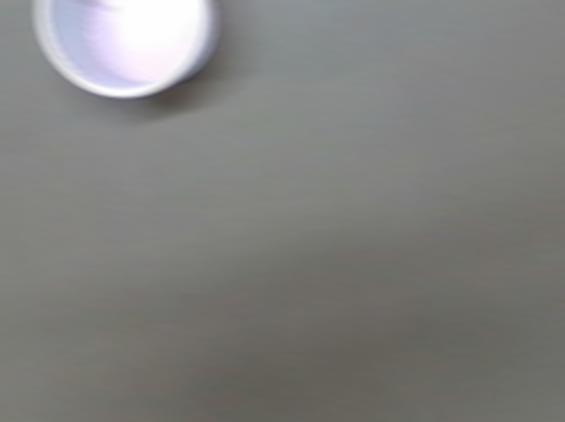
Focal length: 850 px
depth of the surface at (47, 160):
55 cm.
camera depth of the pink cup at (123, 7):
53 cm.
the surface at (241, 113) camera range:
54 cm.
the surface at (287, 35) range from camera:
54 cm.
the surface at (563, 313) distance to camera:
56 cm.
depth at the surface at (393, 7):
53 cm.
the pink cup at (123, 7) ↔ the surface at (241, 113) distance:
10 cm.
